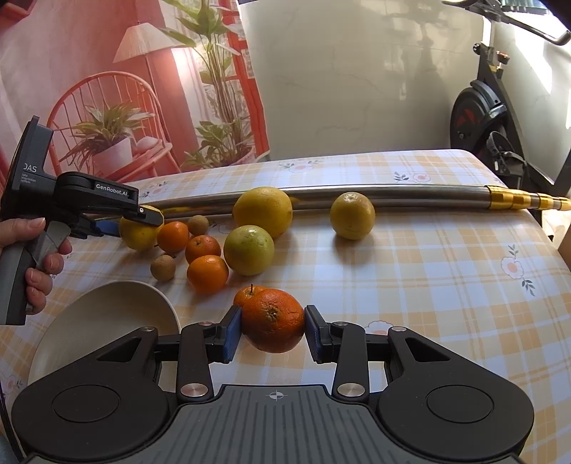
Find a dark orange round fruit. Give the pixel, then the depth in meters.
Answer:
[272,319], 0.123 meters

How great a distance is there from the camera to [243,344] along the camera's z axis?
0.669ft

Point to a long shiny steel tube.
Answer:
(392,196)

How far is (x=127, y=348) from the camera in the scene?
77 millimetres

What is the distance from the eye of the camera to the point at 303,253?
0.268 meters

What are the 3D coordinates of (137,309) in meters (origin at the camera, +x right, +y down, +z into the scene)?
(-0.135, 0.060, 0.238)

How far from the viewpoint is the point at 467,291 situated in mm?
189

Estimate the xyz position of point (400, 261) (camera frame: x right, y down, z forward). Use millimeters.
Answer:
(121, 11, 233)

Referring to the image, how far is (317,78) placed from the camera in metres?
1.097

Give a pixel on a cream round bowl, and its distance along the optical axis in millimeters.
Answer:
(104, 321), 238 millimeters

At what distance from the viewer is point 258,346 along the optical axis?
4.99 inches

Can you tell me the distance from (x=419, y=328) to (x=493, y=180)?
0.311 metres

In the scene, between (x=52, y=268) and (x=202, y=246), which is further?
(x=202, y=246)

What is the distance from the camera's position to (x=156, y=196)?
0.446 metres

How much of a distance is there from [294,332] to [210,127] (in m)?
1.028

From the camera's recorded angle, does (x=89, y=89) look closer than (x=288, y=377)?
No

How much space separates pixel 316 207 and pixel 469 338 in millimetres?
217

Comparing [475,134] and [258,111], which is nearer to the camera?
[475,134]

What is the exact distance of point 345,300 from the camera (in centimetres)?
21.6

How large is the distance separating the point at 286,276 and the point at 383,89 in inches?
50.38
